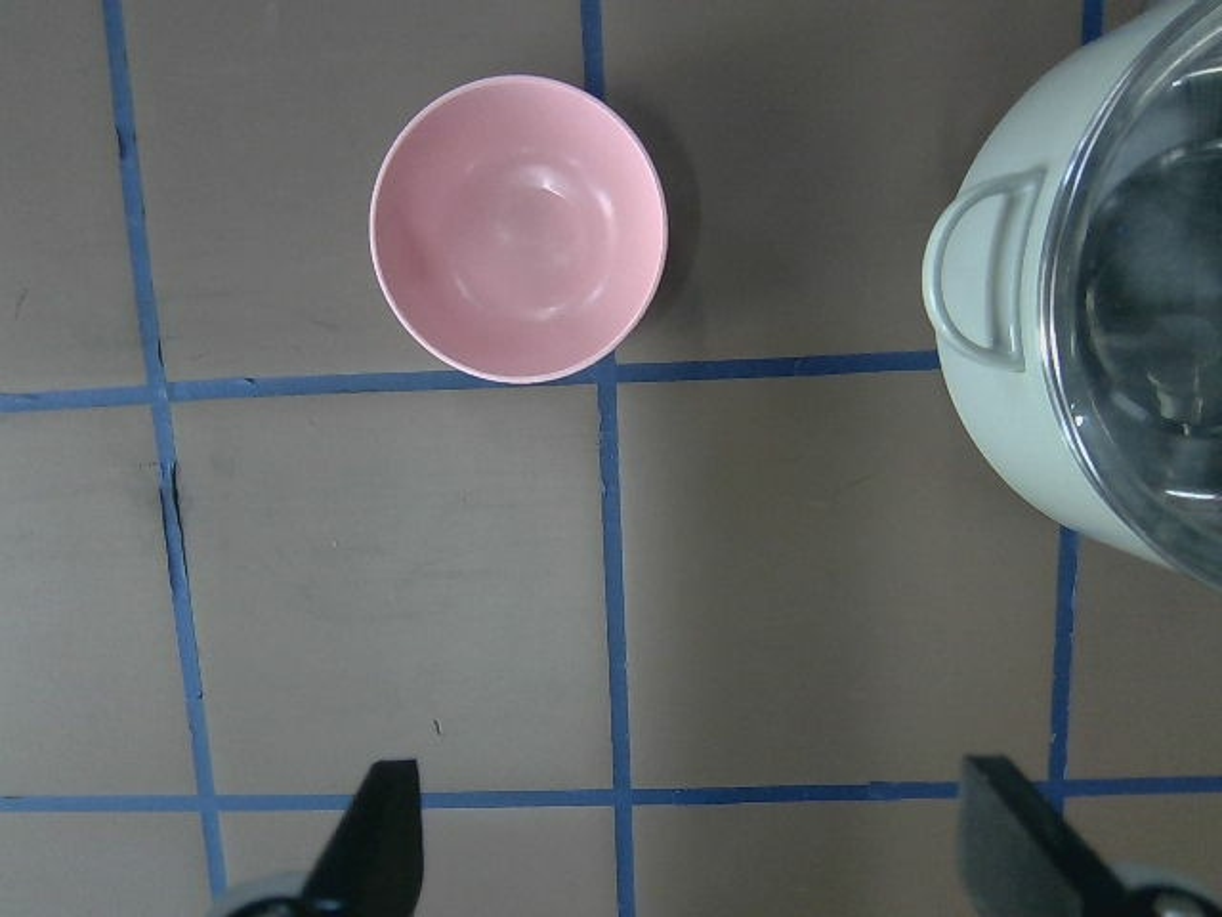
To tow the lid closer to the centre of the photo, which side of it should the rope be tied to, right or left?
Left
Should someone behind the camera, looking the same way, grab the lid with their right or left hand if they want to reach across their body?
Left
